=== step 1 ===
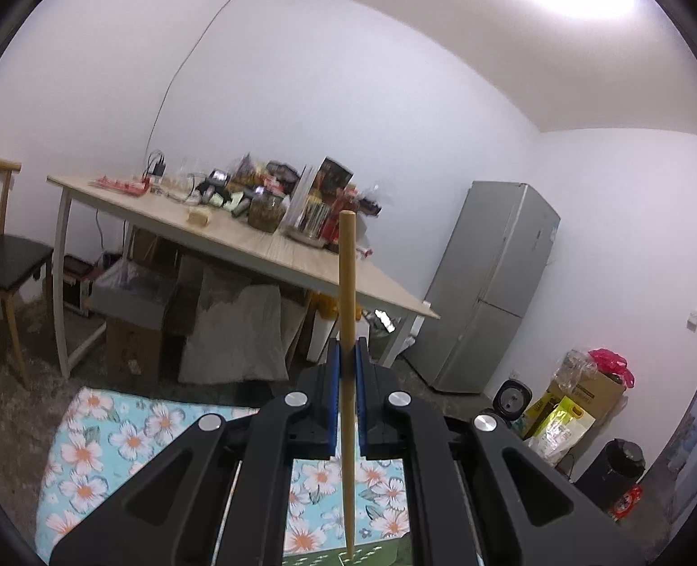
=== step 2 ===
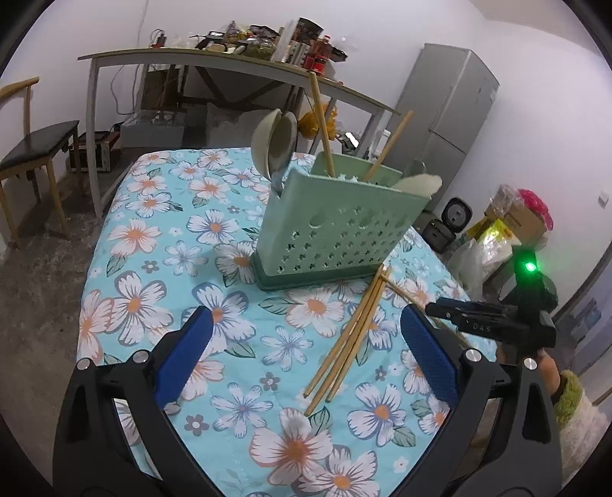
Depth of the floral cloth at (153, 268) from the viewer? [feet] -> Approximately 0.7 ft
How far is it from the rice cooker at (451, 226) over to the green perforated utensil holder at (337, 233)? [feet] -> Approximately 5.9 ft
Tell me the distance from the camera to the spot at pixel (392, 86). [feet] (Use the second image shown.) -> Approximately 6.0 ft
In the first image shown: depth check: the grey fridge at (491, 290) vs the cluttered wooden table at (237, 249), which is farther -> The grey fridge
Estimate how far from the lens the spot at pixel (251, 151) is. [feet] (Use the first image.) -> Approximately 5.5 ft
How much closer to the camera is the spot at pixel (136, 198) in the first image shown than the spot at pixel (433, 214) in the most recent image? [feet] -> 5.4 ft
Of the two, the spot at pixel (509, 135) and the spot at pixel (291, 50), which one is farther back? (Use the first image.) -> The spot at pixel (509, 135)
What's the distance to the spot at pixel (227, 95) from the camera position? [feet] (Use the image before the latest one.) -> Approximately 4.9 ft
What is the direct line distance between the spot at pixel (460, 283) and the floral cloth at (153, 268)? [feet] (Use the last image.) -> Approximately 4.7 ft
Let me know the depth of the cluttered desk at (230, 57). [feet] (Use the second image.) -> Approximately 1.7 ft
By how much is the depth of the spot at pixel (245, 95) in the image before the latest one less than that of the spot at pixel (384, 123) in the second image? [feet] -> 1.8 ft
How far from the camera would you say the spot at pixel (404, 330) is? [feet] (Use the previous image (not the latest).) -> Approximately 2.6 ft
